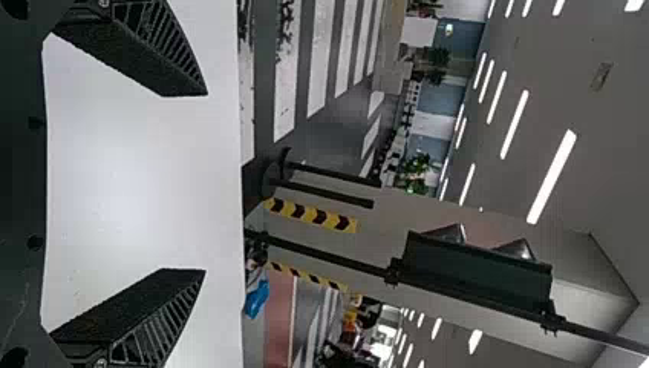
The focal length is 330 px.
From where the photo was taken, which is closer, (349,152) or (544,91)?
(544,91)

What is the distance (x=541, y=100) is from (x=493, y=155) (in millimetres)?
2158

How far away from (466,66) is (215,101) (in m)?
15.146

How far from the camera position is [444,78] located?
14060mm

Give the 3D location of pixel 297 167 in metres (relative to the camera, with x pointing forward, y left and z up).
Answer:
(3.041, 0.246, 0.133)

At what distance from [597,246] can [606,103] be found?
1.373 m

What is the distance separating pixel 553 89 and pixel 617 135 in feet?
6.583

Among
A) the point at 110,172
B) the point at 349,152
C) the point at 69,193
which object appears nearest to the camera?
the point at 69,193

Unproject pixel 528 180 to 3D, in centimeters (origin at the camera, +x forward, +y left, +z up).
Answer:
(452.9, -280.4, 3.1)

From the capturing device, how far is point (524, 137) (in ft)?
17.005

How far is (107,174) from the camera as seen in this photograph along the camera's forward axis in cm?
41.3

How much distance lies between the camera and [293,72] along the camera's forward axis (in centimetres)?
273.4

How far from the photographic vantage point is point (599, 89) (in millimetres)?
3250

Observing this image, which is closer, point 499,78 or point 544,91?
point 544,91

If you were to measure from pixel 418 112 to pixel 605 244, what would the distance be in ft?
42.446

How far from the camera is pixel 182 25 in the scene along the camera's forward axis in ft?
1.554

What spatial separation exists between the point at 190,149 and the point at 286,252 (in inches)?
98.21

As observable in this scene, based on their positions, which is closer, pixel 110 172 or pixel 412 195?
pixel 110 172

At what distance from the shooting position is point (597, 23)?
11.931ft

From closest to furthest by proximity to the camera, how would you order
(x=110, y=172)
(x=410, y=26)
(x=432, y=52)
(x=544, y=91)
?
(x=110, y=172) → (x=544, y=91) → (x=410, y=26) → (x=432, y=52)

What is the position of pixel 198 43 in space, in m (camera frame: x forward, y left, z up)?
(0.509, 0.195, 0.214)

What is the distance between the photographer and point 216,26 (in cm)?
54.3

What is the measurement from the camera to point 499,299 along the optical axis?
5.464 feet
